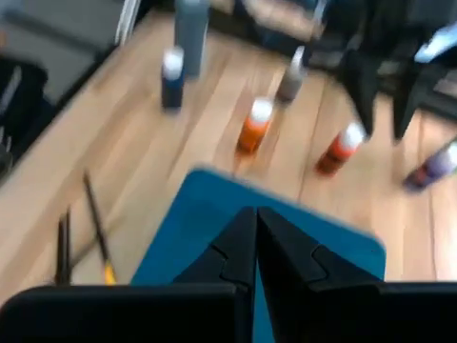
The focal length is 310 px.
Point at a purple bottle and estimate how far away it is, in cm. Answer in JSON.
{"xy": [448, 158], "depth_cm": 42.6}
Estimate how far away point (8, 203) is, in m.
0.376
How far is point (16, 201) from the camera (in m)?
0.379
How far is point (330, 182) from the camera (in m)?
0.481
